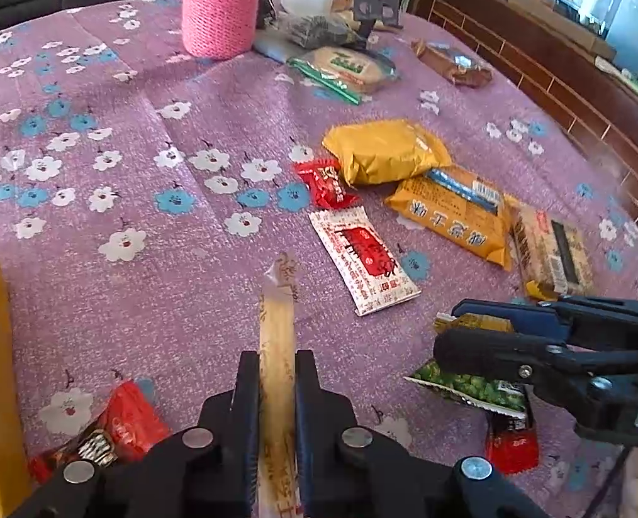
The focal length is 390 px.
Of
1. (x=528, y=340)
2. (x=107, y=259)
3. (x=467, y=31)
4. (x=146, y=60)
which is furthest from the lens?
(x=467, y=31)

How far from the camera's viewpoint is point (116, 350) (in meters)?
0.16

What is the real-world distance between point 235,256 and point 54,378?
115 millimetres

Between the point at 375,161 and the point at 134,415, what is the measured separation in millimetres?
200

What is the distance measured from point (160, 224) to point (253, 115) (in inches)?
5.18

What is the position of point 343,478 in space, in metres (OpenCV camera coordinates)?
(0.006, 0.045, 0.072)

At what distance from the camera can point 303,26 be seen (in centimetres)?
37.9

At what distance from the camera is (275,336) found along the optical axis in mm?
114

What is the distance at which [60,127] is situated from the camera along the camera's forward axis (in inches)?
9.31

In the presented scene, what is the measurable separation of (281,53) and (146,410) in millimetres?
367

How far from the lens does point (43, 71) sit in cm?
30.1

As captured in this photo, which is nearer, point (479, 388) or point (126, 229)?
point (479, 388)

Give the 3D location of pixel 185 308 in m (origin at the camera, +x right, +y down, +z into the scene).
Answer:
(-0.066, 0.025, 0.183)

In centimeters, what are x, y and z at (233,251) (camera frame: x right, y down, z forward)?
(-4.7, -0.4, 21.0)

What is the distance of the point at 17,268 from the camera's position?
0.17 meters

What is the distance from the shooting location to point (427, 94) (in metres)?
0.39

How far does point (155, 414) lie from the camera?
0.454 ft

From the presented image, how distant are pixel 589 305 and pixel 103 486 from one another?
0.709ft

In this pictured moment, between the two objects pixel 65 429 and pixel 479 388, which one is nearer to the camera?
pixel 65 429

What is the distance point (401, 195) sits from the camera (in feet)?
0.81

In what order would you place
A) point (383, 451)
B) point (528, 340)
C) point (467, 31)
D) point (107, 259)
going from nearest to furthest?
point (383, 451), point (528, 340), point (107, 259), point (467, 31)

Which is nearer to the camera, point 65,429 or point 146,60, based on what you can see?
point 65,429

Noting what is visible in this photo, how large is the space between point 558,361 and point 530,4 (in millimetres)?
1200
